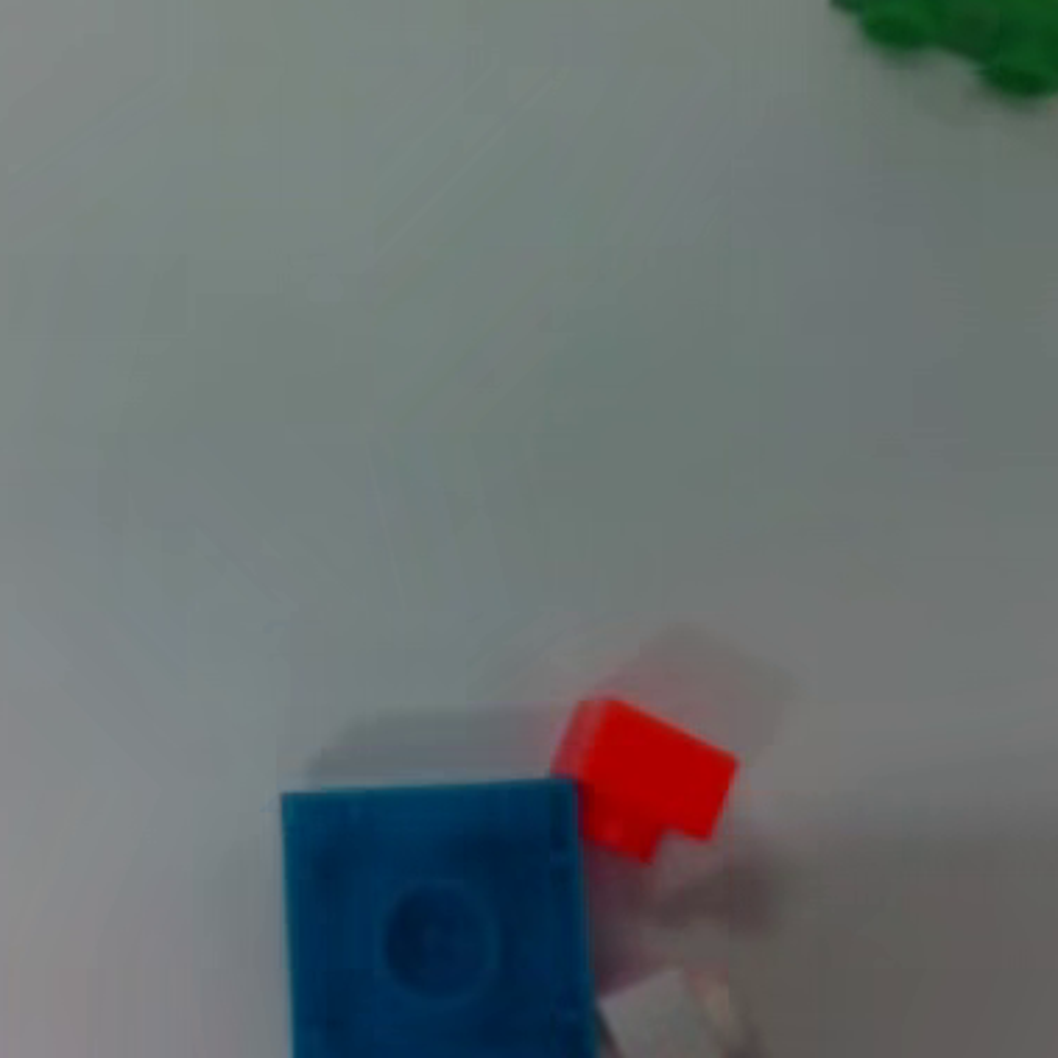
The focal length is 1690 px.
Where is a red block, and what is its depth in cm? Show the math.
Location: (654, 780)
Opposite edges: (559, 752), (716, 819)
Span in pixels = sqrt((716 - 559)^2 + (819 - 752)^2) = 171 px
Actual span ≈ 1.8 cm
Distance from the camera = focal length * actual span / span in pixels = 1690 * 1.8 / 171 = 17.8 cm
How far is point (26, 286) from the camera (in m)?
0.196
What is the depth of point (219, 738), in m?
0.189
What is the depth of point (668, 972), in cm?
17.9
